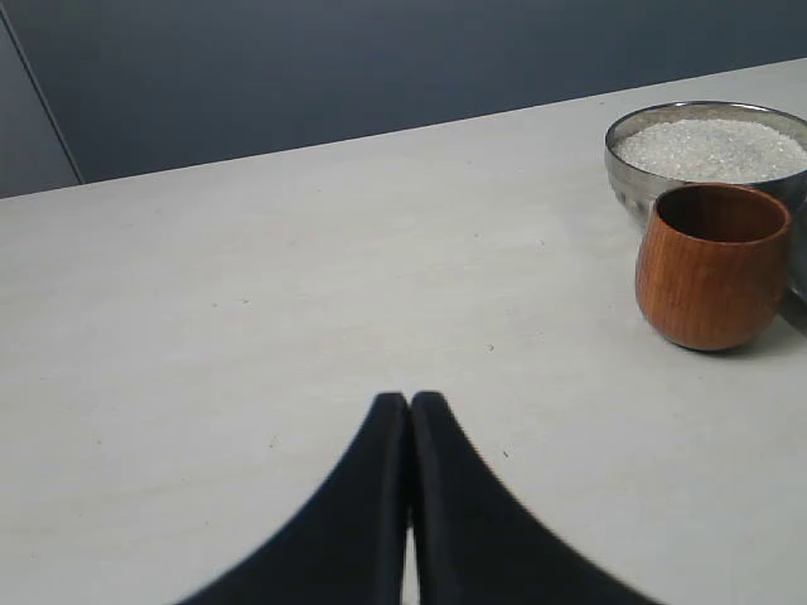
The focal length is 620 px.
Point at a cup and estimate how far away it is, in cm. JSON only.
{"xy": [715, 245], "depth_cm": 30.6}
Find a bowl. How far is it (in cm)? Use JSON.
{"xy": [637, 188], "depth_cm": 41.2}
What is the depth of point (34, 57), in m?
0.809
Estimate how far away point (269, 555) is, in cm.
6.7
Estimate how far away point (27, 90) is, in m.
0.835
